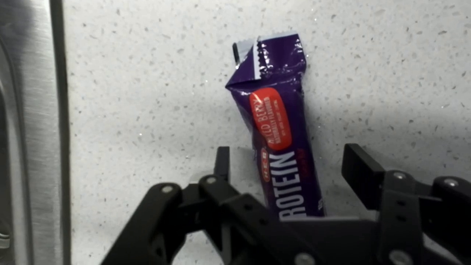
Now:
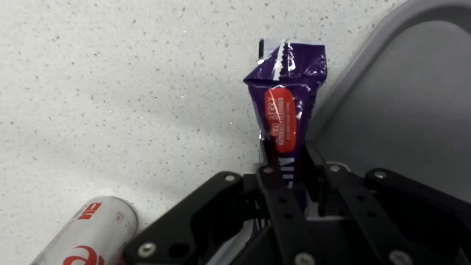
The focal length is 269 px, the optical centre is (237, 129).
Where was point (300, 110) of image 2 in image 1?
moved
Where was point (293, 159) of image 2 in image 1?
moved
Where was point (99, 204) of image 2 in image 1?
out of view
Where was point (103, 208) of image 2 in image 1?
out of view
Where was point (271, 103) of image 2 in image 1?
moved
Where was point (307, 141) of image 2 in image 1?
on the gripper
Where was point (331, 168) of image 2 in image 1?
on the gripper
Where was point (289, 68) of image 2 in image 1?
moved
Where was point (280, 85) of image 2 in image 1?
moved
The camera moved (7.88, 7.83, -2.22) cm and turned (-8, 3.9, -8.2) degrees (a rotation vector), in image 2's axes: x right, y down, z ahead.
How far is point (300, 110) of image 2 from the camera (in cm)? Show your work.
Match in image 1: it moved, so can't triangulate
Depth by eye ≈ 14.5 cm
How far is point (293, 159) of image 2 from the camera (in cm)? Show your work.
Match in image 1: it moved, so can't triangulate
Depth by eye ≈ 15.4 cm
